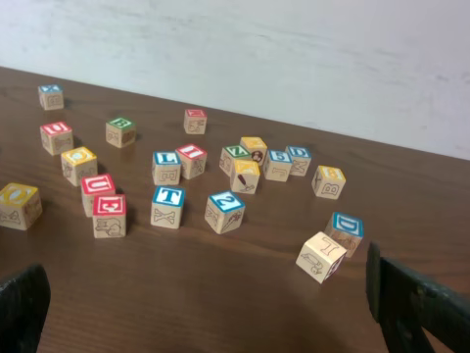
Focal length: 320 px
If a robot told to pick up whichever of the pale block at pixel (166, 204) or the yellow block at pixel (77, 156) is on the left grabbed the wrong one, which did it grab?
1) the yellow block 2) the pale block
2
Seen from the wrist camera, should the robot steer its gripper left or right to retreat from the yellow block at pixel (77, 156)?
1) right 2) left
1
